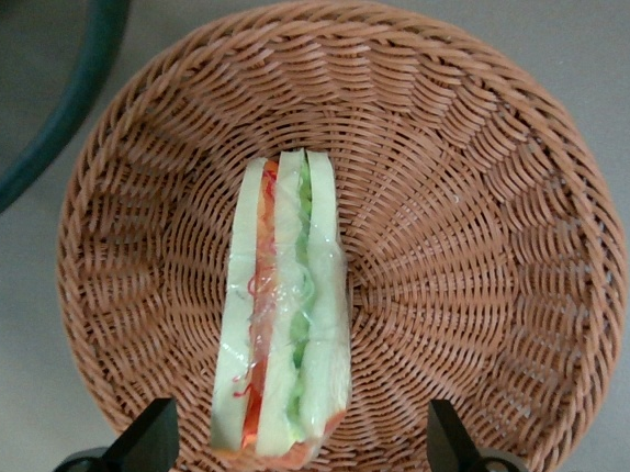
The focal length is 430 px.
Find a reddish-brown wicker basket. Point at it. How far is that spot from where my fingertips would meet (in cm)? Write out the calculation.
Where the fingertips would meet: pixel (306, 405), depth ≈ 16.3 cm
Reddish-brown wicker basket: pixel (488, 220), depth ≈ 23.3 cm
Forward = object depth - fingertip depth = 23.3 - 16.3 = 7.0 cm
Right of the fingertips ≈ 9.5 cm
Down from the fingertips ≈ -7.9 cm
Total distance = √(forward² + right² + down²) = √(7.0² + 9.5² + (-7.9)²) = 14.2 cm
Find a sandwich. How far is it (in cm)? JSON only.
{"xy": [282, 313], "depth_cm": 17.4}
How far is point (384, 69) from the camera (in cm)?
20.2
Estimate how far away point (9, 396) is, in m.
0.325
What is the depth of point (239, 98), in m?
0.224
